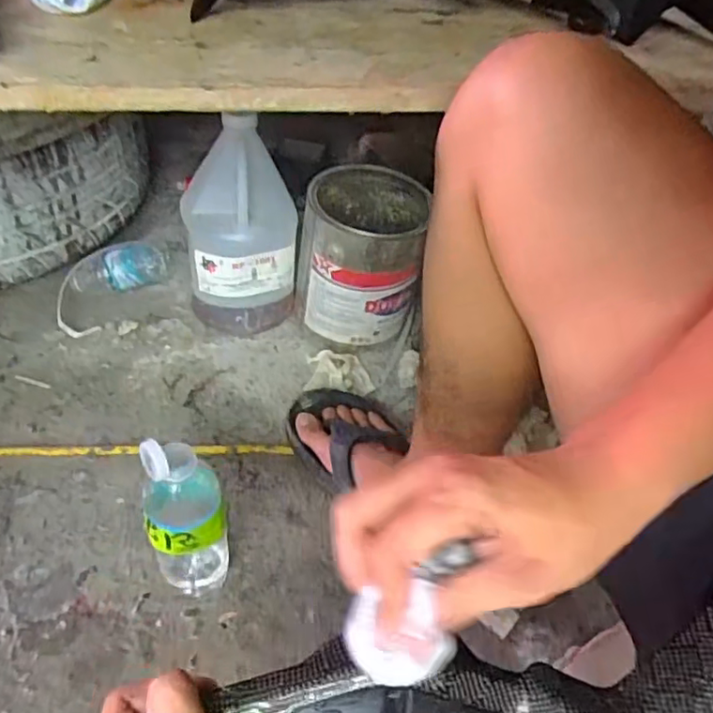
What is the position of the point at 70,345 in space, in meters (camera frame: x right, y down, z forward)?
(-0.386, -0.015, 0.785)

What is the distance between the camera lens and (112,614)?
55.9cm

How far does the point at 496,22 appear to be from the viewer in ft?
1.686

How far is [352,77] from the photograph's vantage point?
42.3 cm

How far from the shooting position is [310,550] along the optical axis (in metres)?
0.630

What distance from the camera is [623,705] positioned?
10.96 inches

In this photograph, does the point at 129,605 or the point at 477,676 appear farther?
the point at 129,605

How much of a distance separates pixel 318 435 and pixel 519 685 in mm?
421

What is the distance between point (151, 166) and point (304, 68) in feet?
2.293

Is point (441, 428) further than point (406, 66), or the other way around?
point (441, 428)

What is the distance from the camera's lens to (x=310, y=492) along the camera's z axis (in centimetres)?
67.6

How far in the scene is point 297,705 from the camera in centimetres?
25.3

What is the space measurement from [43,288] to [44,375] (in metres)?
0.179

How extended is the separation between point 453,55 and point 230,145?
0.339 meters

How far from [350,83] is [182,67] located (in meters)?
0.119

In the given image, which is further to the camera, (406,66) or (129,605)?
(129,605)

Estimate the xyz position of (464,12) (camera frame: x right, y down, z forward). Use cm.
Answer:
(9.6, -30.7, 53.3)

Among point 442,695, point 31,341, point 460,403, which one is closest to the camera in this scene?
point 442,695

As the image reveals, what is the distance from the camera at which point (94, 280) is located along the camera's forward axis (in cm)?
83.5

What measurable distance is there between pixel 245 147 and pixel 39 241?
341 mm

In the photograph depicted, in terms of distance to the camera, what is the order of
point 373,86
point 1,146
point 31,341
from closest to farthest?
point 373,86 < point 1,146 < point 31,341

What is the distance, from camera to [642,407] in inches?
11.27

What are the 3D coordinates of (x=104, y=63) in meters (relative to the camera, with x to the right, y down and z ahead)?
(-0.176, -0.204, 0.405)
